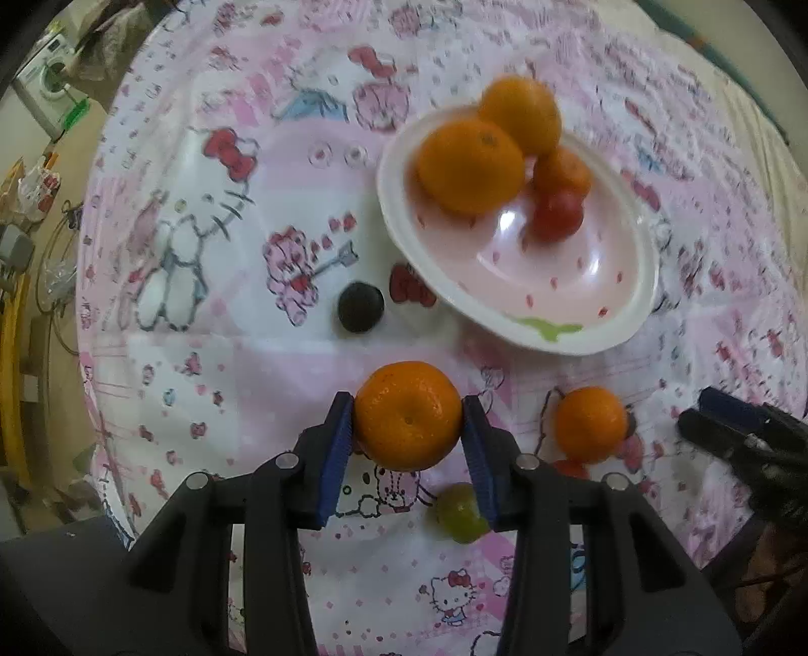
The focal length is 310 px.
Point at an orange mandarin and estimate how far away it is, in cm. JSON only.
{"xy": [408, 414], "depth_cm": 10.4}
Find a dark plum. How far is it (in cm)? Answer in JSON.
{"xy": [360, 307], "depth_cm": 14.7}
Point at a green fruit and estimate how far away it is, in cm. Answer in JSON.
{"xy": [460, 512], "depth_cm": 12.3}
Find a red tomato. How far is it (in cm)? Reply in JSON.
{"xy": [556, 215], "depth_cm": 17.0}
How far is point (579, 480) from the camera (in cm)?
7.0
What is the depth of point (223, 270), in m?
0.136
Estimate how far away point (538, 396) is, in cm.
16.1
